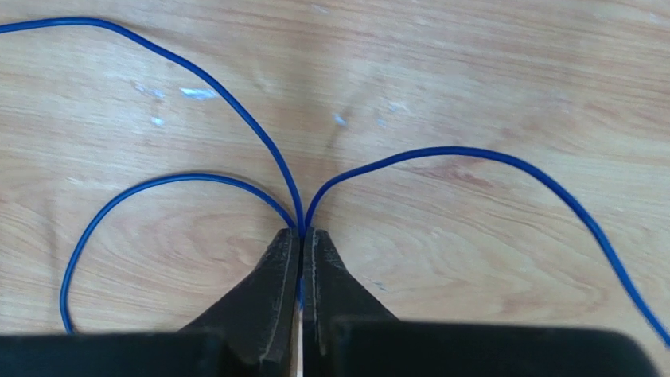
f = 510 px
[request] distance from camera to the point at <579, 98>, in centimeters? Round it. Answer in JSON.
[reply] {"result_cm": 14}
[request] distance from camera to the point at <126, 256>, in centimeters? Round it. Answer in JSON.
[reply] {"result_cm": 15}
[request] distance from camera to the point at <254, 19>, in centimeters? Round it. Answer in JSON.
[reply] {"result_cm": 13}
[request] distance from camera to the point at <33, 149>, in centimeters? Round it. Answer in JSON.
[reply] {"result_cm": 13}
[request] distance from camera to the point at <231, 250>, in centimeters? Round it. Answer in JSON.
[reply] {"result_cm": 15}
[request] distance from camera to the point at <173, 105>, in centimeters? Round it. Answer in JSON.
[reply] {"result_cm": 13}
